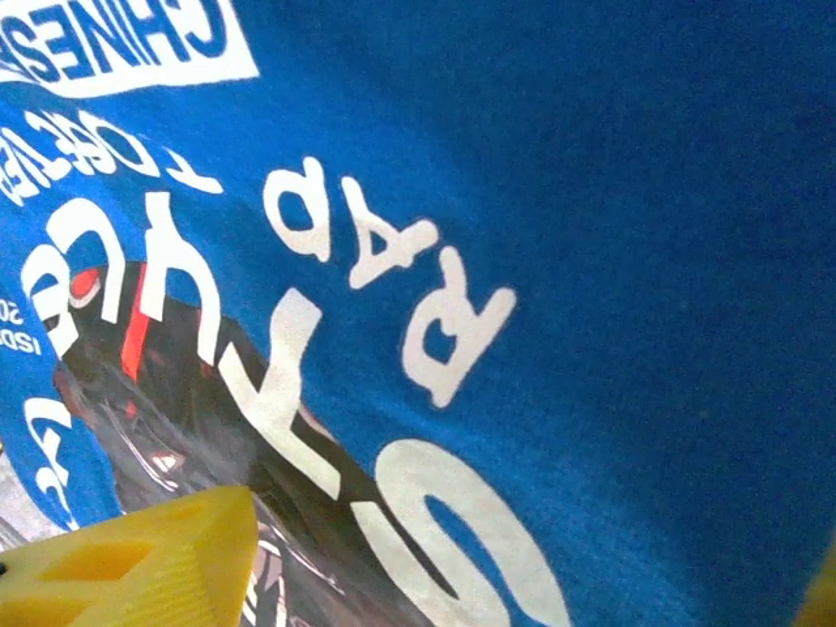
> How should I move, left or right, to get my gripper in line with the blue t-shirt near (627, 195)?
To bring the tool in line with the blue t-shirt near (627, 195), nudge it right.
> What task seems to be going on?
The gripper seems to be handling a piece of clothing, perhaps to pick it up or fold it.
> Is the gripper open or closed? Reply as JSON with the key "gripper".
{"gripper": "open"}
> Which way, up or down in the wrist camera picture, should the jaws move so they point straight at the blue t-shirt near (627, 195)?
For the fingers to point right at the blue t-shirt near (627, 195), the wrist-cam view says move up.
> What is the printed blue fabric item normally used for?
It looks like a T-shirt, which is normally worn on the upper body.
